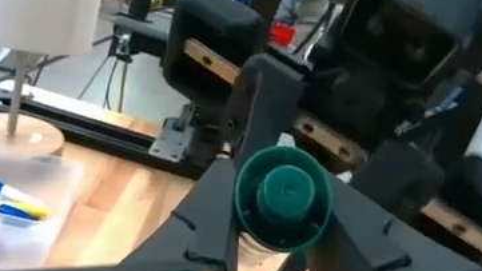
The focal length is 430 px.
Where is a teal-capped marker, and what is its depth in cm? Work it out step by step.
Pixel: (283, 196)
Opposite edges: (276, 148), (290, 251)
Size in pixels = √((290 − 276)² + (251 − 148)²) = 104 px
Actual size ≈ 2.0 cm
Depth = focal length × actual size ÷ size in pixels = 430 × 2.0 ÷ 104 = 8.3 cm
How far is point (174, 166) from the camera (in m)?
0.679
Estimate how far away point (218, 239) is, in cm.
6.7
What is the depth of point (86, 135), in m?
0.675
